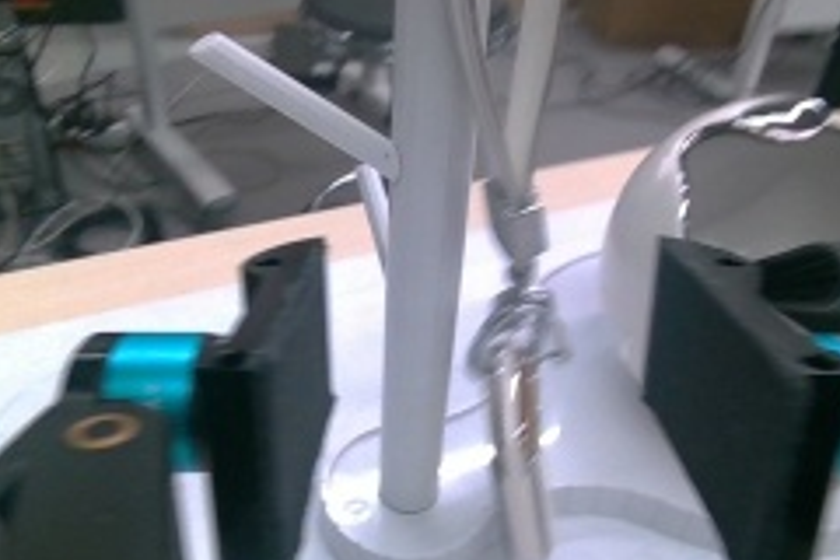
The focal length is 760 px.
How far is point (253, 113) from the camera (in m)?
1.996
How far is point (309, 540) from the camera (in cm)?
25.2
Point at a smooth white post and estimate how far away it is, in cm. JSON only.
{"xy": [432, 110], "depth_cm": 17.0}
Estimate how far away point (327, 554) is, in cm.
24.8
